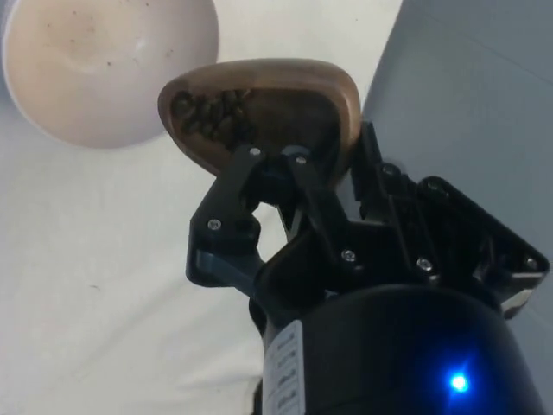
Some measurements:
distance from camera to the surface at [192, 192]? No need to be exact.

About 18 inches.

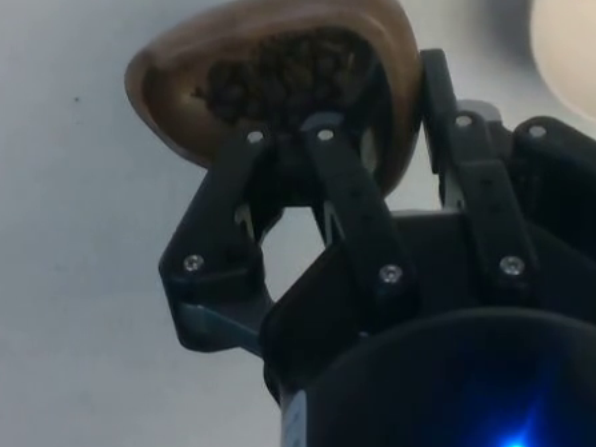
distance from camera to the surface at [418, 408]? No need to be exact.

About 4 inches.

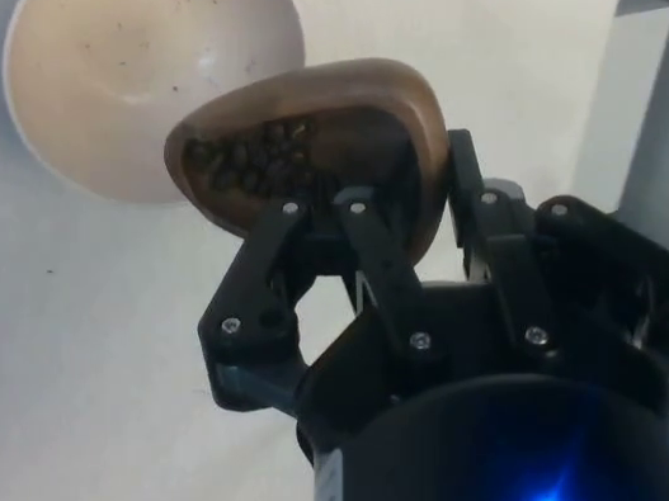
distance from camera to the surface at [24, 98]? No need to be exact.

About 12 inches.

